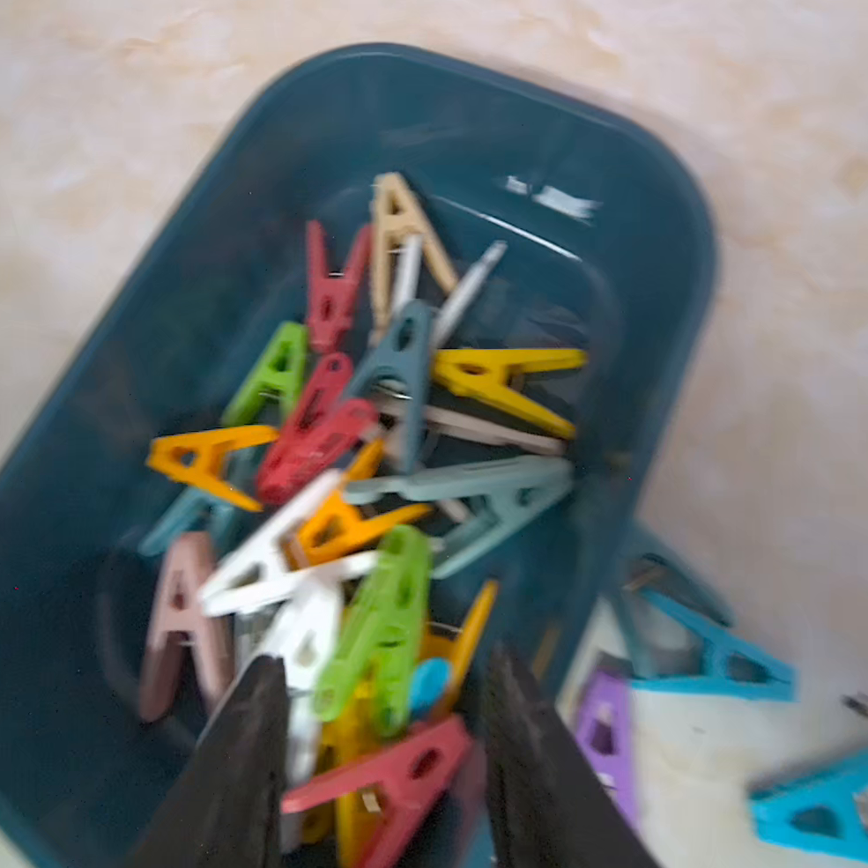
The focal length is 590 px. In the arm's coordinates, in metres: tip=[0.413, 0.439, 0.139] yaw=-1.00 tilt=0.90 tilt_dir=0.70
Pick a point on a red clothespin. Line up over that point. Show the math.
Red clothespin: pixel (409, 771)
Where the gripper would land: (443, 673)
Gap right in the image ≈ -0.009 m
Gap up in the image ≈ -0.024 m
Image right, in the arm's axes = (cos(yaw), sin(yaw)) = (cos(-1.00), sin(-1.00)) = (0.540, -0.841)
Image up, in the arm's axes = (-sin(yaw), cos(yaw)) = (0.841, 0.540)
Move = gap right * image right + gap up * image up = -0.009 * (0.540, -0.841) + (-0.024) * (0.841, 0.540) = (-0.025, -0.005) m
New position = tip + move = (0.413, 0.439) + (-0.025, -0.005) = (0.388, 0.434) m
Distance to move = sqrt((-0.025)^2 + (-0.005)^2) = 0.025 m
Lined up already (within 0.02 m)? 0.025 >= 0.02, so no
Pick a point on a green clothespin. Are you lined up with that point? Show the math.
Green clothespin: pixel (391, 605)
Where the gripper would land: (443, 673)
Gap right in the image ≈ -0.014 m
Gap up in the image ≈ 0.017 m
Image right, in the arm's axes = (cos(yaw), sin(yaw)) = (cos(-1.00), sin(-1.00)) = (0.540, -0.841)
Image up, in the arm's axes = (-sin(yaw), cos(yaw)) = (0.841, 0.540)
Move = gap right * image right + gap up * image up = -0.014 * (0.540, -0.841) + 0.017 * (0.841, 0.540) = (0.007, 0.021) m
New position = tip + move = (0.413, 0.439) + (0.007, 0.021) = (0.420, 0.460) m
Distance to move = sqrt(0.007^2 + 0.021^2) = 0.022 m
Lined up (within 0.02 m)? 0.022 >= 0.02, so no
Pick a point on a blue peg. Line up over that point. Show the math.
Blue peg: pixel (803, 812)
Where the gripper would land: (443, 673)
Gap right in the image ≈ 0.103 m
Gap up in the image ≈ -0.034 m
Image right, in the arm's axes = (cos(yaw), sin(yaw)) = (cos(-1.00), sin(-1.00)) = (0.540, -0.841)
Image up, in the arm's axes = (-sin(yaw), cos(yaw)) = (0.841, 0.540)
Move = gap right * image right + gap up * image up = 0.103 * (0.540, -0.841) + (-0.034) * (0.841, 0.540) = (0.027, -0.105) m
New position = tip + move = (0.413, 0.439) + (0.027, -0.105) = (0.440, 0.334) m
Distance to move = sqrt(0.027^2 + (-0.105)^2) = 0.108 m
Lined up already (within 0.02 m)? 0.108 >= 0.02, so no
